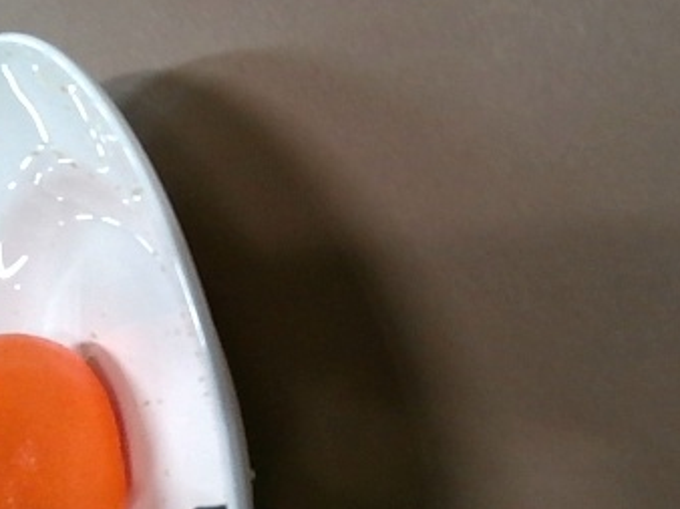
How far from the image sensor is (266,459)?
185 millimetres

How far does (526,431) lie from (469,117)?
5.4 cm

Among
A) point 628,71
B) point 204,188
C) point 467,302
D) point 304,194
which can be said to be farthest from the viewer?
point 204,188

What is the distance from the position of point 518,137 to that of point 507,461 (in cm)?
5.6

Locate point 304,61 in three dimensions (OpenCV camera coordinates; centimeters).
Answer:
(-0.7, -3.9, 16.0)

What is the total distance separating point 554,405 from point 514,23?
62mm

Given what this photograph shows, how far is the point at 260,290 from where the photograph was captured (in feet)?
0.588

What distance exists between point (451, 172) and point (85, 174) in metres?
0.111

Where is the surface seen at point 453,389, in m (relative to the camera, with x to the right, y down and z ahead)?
(0.021, 0.025, 0.143)

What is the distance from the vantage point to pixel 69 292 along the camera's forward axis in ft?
0.753

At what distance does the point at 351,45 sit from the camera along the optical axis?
0.495 feet

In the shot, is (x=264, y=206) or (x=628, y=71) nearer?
(x=628, y=71)

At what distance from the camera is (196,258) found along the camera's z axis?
0.644 ft

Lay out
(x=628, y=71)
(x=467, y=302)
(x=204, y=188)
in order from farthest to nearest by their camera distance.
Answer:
1. (x=204, y=188)
2. (x=467, y=302)
3. (x=628, y=71)

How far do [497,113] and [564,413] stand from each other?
5.0 centimetres

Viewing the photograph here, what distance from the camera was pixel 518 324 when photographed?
0.434 ft

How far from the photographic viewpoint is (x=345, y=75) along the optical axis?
0.153 m

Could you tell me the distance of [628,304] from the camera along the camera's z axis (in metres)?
0.118

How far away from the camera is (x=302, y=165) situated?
16.4 cm

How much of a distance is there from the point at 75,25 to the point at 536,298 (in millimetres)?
163

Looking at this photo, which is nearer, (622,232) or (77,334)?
(622,232)

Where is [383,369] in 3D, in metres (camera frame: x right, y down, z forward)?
(0.008, 0.023, 0.155)

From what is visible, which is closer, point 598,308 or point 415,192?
point 598,308
